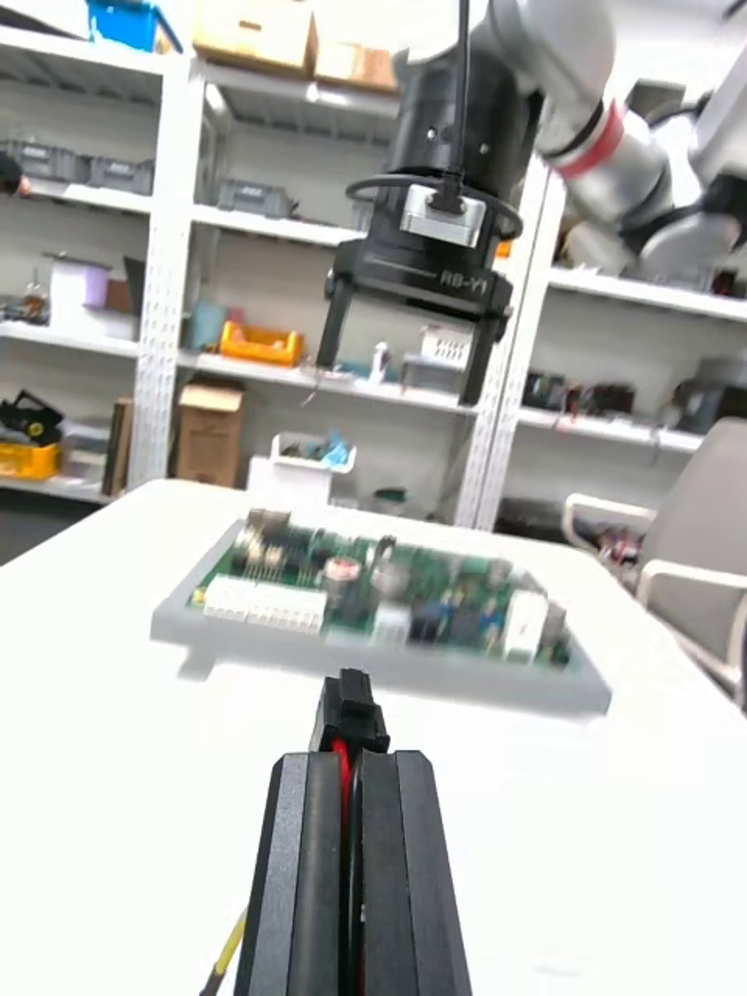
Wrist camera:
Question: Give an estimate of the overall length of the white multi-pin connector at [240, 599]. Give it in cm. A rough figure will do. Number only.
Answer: 5

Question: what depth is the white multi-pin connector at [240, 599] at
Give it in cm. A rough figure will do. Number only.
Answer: 26

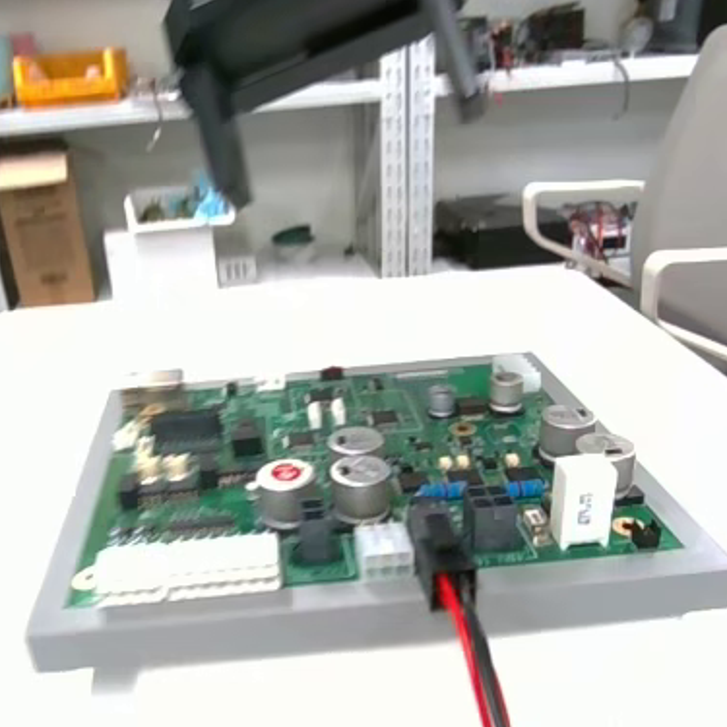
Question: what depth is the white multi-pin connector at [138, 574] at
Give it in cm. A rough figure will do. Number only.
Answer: 21

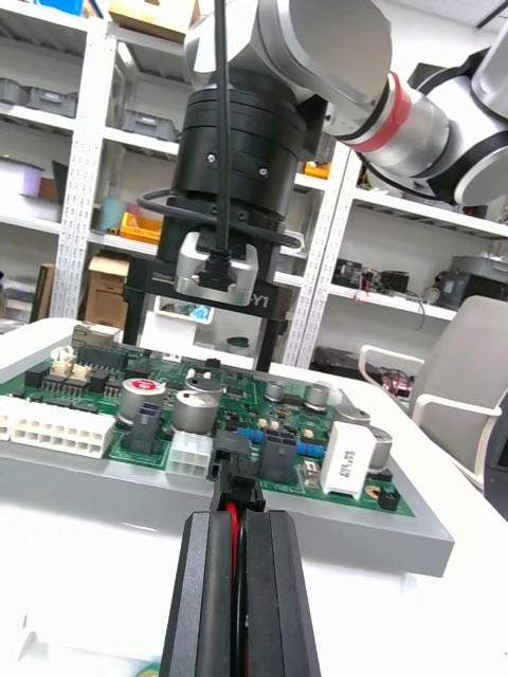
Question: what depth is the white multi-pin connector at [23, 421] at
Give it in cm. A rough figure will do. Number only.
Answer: 15

